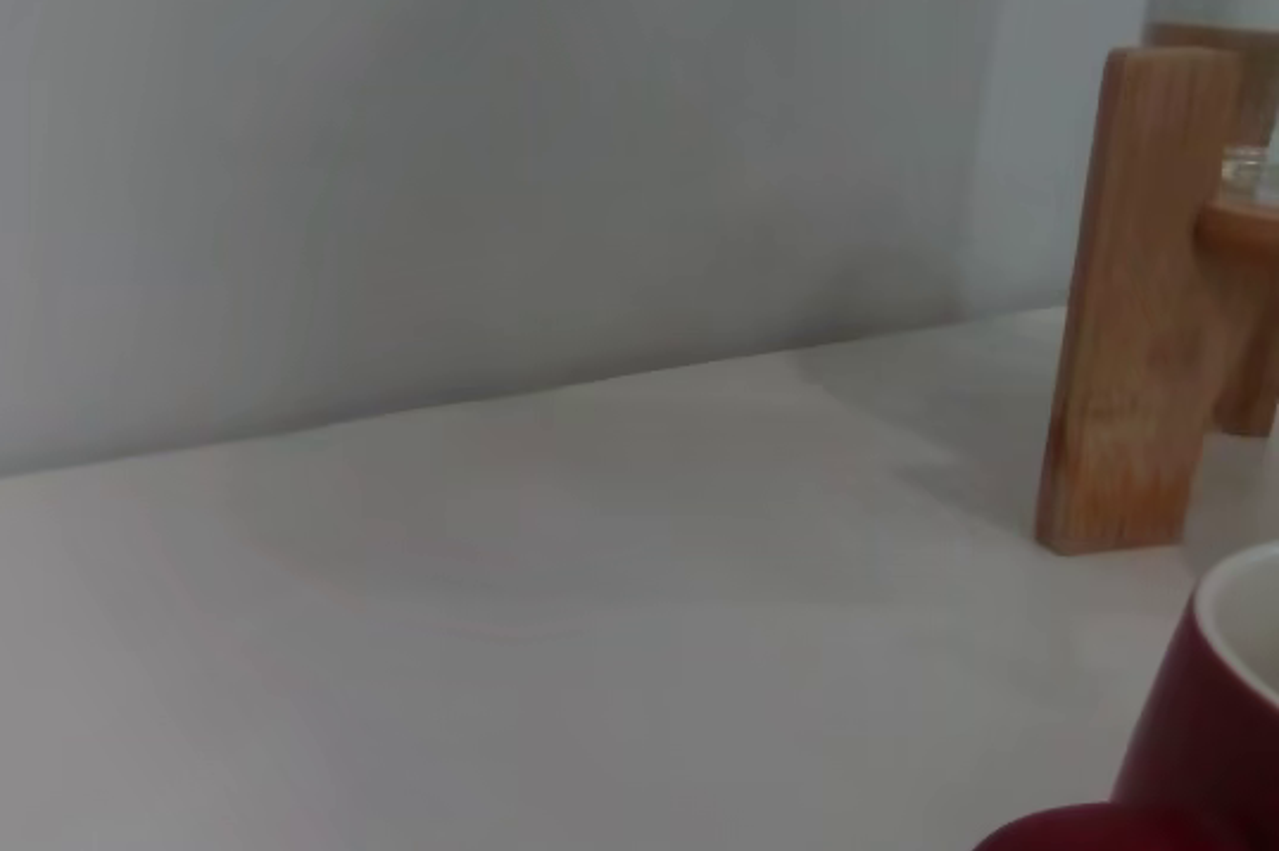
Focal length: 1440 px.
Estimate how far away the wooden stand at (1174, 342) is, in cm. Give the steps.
Real span ≈ 13.9 cm
Edge pixels: (1143, 545), (1219, 52)
Span in pixels = √((1219 − 1143)² + (545 − 52)²) = 499 px
Distance = focal length × real span ÷ span in pixels = 1440 × 13.9 ÷ 499 = 40.1 cm
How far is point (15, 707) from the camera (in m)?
0.321
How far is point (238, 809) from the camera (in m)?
0.289
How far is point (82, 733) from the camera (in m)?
0.313
